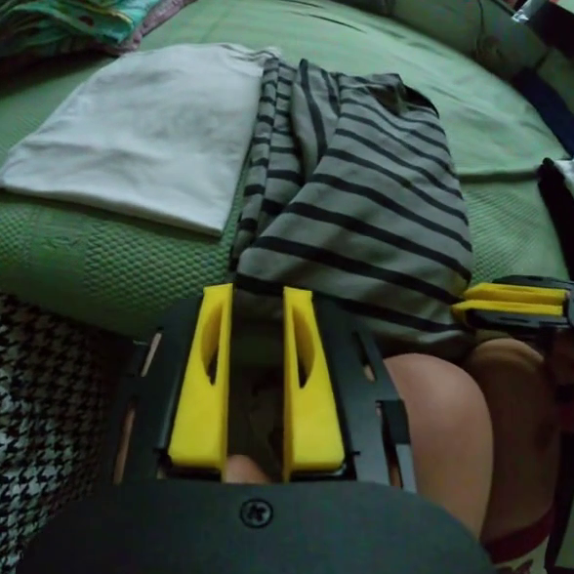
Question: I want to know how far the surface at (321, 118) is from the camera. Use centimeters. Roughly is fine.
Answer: 31 centimeters

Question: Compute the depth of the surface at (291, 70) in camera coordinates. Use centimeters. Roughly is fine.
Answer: 37 centimeters

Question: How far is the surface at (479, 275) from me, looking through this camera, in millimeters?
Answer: 347 millimeters

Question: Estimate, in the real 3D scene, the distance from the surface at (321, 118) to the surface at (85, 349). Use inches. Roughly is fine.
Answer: 21 inches

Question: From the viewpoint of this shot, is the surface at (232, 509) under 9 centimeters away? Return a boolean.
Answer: true

